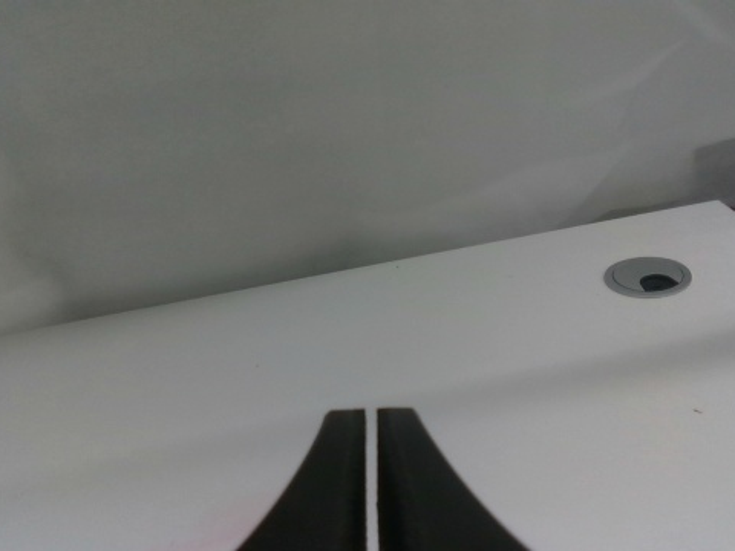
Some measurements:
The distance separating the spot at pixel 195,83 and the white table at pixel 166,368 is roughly twenty-two centimetres.
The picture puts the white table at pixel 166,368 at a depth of fifty centimetres.
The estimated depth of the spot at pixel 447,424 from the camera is forty centimetres.
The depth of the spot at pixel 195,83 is fifty-three centimetres.
